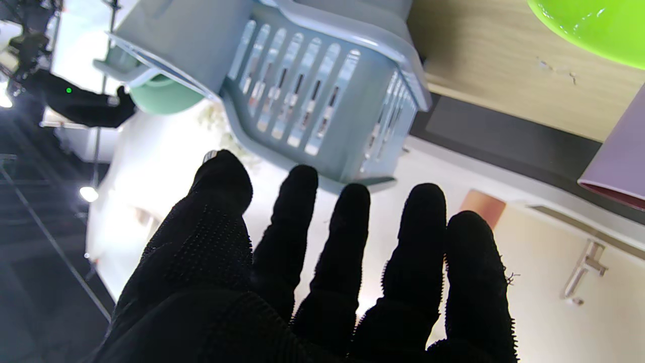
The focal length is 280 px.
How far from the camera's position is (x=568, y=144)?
467mm

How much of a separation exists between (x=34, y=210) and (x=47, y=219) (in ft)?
0.556

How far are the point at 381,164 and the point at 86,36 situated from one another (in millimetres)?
3114

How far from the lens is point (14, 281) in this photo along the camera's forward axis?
7.709ft

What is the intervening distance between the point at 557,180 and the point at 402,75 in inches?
16.05

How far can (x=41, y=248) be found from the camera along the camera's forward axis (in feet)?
9.000

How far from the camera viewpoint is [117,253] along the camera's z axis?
1.223 meters

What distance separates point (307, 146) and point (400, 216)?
437 mm

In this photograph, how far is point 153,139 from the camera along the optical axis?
107.9 cm

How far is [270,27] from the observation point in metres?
0.279

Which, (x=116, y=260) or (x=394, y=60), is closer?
(x=394, y=60)

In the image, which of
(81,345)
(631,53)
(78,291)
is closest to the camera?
(631,53)

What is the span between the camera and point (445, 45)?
1.092ft

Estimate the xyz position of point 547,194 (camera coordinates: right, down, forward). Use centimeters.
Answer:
(41.1, 1.5, 48.0)

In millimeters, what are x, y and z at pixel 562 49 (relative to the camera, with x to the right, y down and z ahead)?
(221, -121, 241)

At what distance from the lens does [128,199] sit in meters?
1.164

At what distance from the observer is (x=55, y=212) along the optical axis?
3.200m

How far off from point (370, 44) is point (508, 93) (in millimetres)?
285

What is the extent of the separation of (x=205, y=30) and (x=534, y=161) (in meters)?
0.566

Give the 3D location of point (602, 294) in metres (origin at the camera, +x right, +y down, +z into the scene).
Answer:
(0.466, 0.173, 0.434)

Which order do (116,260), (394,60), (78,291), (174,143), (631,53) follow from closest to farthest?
(631,53), (394,60), (174,143), (116,260), (78,291)

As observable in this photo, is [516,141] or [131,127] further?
[131,127]

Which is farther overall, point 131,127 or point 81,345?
point 81,345
